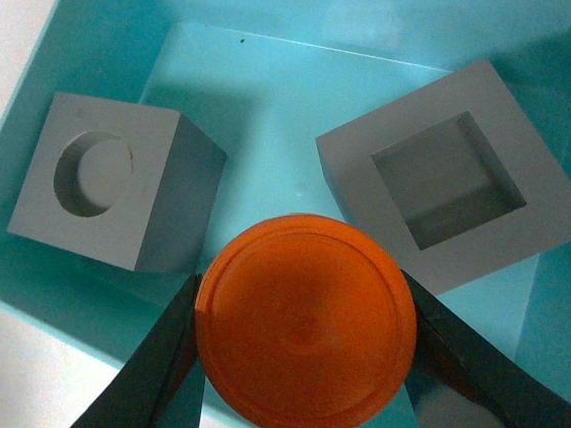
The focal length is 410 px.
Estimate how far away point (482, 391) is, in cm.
6.3
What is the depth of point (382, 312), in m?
0.08
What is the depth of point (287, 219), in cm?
8.7
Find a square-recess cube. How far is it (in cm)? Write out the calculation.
Position in the image: (445, 174)
Edge pixels: (407, 94), (491, 272)
Size in the image = sqrt((491 - 407)^2 + (272 - 94)^2) = 197 px
Real size ≈ 8.9 cm
Depth = focal length * real size / size in the image = 410 * 8.9 / 197 = 18.5 cm
